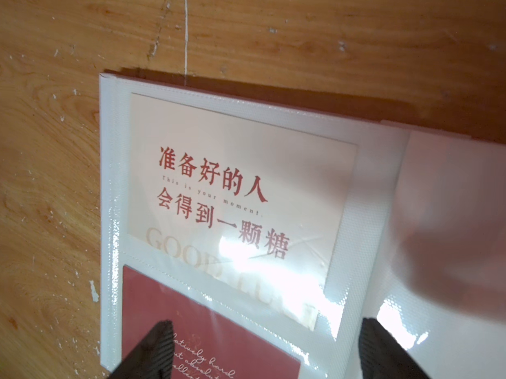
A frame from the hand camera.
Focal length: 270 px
How much reach is still needed along the approach axis to get level with the card at (239, 188), in cm? No need to be exact. Tell me briefly. Answer: 7 cm or so.
Operator question: how far should I jog the arm left/right and up/down to center on the card at (239, 188), in cm? No need to be exact. Tell me briefly. Answer: 2 cm left and 2 cm up, then it's aligned.
